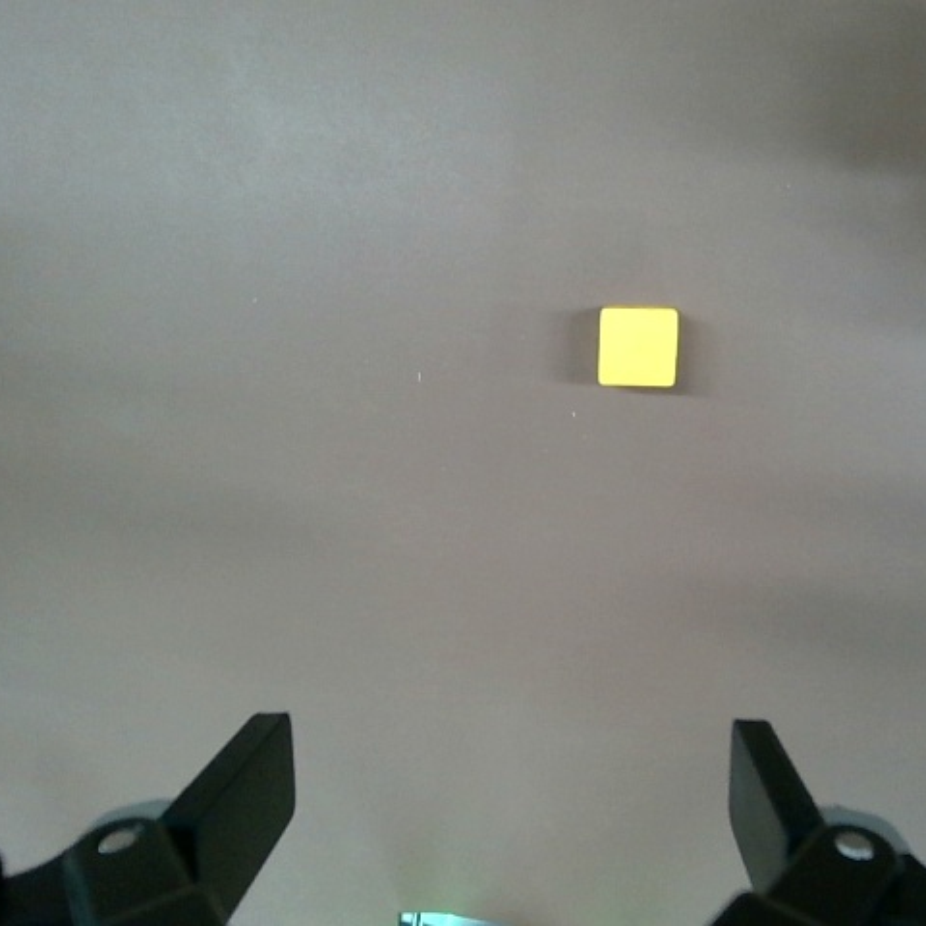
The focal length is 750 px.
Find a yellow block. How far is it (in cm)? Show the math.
Location: (637, 336)
Endpoints: (638, 307), (638, 386)
Size in the image = 386 - 307 = 79 px
Real size ~ 5.0 cm
Distance from the camera = focal length * real size / size in the image = 750 * 5.0 / 79 = 47.5 cm
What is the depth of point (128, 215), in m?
0.53
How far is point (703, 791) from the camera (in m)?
0.61
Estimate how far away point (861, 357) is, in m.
0.52
